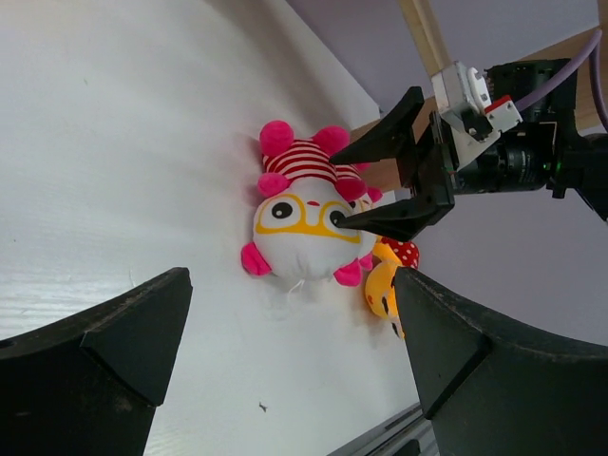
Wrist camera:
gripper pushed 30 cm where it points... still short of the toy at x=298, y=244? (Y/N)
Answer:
N
